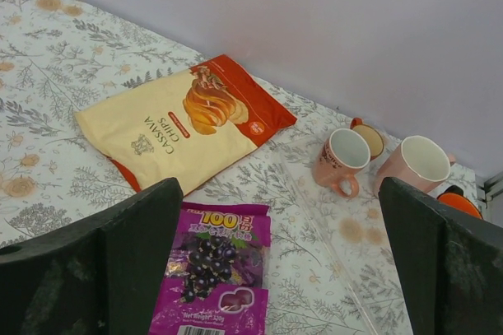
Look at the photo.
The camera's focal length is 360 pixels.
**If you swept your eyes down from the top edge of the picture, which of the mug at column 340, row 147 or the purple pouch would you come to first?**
the mug

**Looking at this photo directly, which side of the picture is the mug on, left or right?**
right

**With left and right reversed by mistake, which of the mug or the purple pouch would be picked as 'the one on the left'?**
the mug

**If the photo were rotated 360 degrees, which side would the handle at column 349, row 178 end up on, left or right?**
right

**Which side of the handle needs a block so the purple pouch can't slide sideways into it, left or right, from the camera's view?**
left

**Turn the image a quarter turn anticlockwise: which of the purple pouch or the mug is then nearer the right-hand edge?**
the purple pouch

